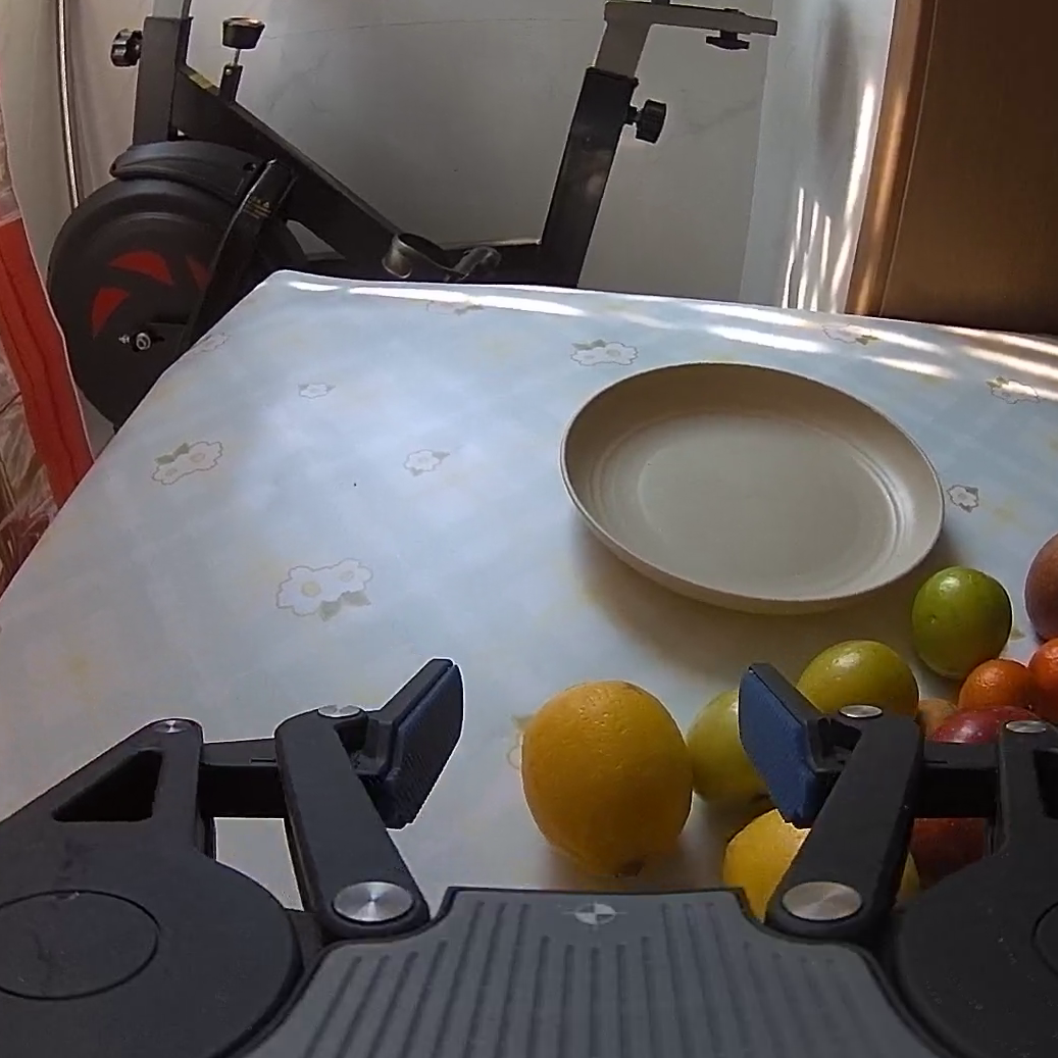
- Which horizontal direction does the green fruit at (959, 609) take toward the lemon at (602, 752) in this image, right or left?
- Left.
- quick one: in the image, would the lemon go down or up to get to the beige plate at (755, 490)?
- Up.
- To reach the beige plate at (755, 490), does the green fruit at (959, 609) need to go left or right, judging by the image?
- Left.
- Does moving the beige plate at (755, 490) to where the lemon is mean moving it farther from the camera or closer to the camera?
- Closer.
